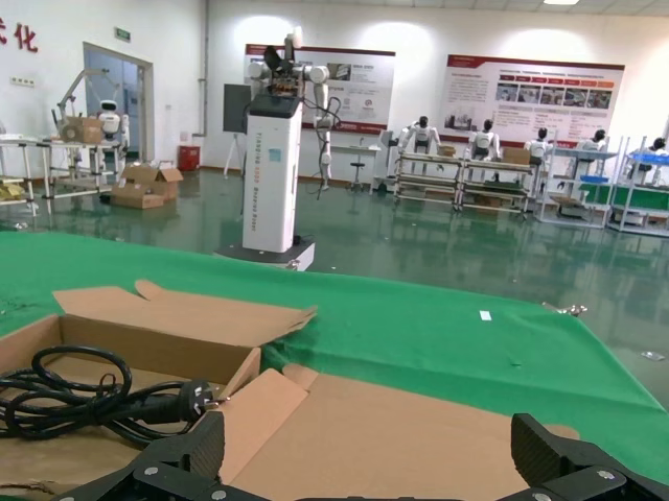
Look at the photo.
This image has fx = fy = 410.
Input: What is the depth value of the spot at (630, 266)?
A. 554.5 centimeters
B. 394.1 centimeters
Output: B
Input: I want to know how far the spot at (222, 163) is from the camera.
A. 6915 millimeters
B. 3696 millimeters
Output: A
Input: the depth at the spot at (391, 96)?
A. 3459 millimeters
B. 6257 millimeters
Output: B
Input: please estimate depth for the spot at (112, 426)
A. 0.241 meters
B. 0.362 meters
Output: B
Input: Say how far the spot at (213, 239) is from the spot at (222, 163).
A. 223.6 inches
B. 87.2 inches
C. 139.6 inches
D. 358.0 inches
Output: C
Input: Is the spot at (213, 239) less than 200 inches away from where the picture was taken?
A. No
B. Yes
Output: B
